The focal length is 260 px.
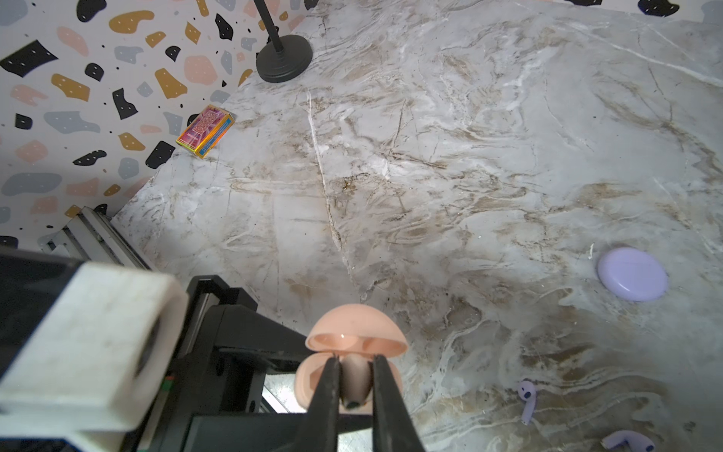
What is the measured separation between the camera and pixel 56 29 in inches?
13.55

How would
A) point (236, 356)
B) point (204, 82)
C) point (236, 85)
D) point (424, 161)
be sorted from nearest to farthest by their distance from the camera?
1. point (236, 356)
2. point (424, 161)
3. point (204, 82)
4. point (236, 85)

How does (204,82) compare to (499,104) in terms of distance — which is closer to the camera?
(499,104)

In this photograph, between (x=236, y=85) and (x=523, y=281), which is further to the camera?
(x=236, y=85)

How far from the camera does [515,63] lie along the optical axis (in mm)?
405

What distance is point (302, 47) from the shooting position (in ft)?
1.65

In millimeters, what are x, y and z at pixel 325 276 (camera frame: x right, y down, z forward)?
(-45, 59, 320)

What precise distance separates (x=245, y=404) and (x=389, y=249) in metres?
0.22

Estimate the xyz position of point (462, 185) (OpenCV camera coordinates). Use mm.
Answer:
(131, -50, 338)

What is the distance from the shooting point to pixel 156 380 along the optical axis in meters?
0.08

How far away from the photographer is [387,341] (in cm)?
11.6

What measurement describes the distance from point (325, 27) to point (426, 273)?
52.5 centimetres

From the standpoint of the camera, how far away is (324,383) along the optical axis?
0.255ft

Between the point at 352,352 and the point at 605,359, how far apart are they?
0.907ft

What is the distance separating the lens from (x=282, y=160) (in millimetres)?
410

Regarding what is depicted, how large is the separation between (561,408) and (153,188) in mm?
614

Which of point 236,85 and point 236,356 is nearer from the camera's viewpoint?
point 236,356

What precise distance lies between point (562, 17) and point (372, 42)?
318mm

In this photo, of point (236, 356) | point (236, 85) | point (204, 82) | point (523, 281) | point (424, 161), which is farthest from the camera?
point (236, 85)

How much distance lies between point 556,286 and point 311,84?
1.540 ft

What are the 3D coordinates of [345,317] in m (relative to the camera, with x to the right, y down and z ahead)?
(-0.007, 0.039, 0.116)

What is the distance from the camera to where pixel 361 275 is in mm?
313

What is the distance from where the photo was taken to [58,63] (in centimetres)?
35.8
